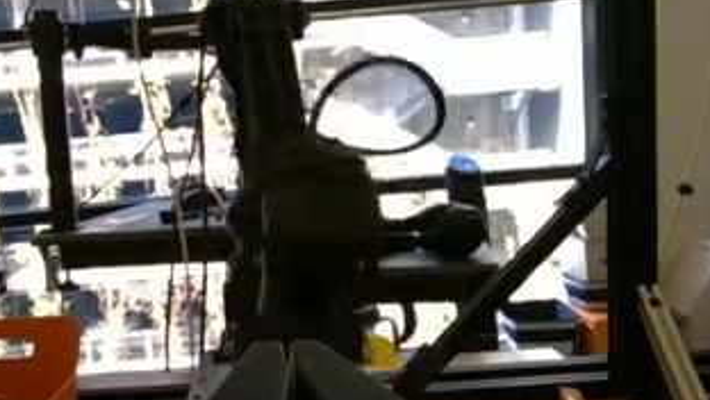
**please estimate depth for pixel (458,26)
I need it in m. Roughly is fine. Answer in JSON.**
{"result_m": 3.3}

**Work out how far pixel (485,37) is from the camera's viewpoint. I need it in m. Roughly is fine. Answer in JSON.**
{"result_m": 3.4}

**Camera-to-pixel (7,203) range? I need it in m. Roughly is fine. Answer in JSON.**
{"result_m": 3.0}

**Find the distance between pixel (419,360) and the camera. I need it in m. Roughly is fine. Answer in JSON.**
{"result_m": 0.8}

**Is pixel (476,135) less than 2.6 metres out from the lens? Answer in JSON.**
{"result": false}

